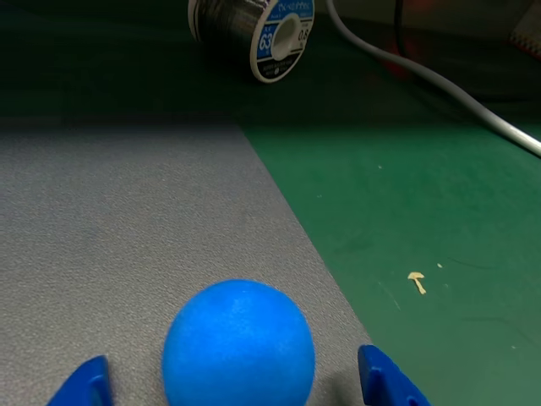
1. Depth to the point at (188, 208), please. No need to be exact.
141 millimeters
